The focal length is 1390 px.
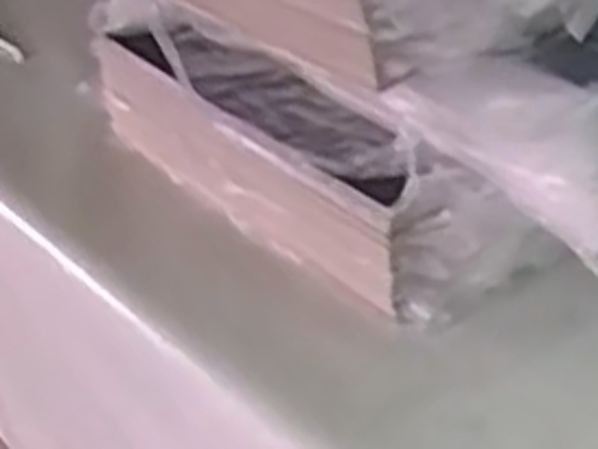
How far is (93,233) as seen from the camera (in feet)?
2.418

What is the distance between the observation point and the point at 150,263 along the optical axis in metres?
0.702

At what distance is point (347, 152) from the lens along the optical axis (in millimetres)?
627

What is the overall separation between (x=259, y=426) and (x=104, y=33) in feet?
0.827

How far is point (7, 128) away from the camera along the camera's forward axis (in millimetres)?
823

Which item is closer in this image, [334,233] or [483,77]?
[483,77]

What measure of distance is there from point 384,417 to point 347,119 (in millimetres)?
154

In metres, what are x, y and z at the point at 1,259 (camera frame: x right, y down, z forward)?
(-0.167, 0.020, 0.802)

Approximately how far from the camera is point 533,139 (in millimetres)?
547

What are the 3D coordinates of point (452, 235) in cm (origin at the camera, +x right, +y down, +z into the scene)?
(6.7, 0.5, 60.1)

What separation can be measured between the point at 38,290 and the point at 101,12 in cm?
15.6

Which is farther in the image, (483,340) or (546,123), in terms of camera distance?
(483,340)

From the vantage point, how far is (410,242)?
606 millimetres

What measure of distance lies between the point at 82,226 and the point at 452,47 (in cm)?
26.0

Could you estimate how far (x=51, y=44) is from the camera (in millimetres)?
819

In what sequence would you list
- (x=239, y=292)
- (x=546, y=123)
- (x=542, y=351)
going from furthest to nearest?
1. (x=239, y=292)
2. (x=542, y=351)
3. (x=546, y=123)

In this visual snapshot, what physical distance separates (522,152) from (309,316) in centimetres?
14.0

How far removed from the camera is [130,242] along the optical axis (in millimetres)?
718

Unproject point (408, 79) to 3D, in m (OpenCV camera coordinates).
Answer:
(0.045, -0.059, 0.568)

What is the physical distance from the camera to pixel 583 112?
545mm

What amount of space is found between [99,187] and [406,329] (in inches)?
8.22

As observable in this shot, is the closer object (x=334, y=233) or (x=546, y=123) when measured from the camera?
(x=546, y=123)

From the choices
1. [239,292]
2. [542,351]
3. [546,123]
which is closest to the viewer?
[546,123]
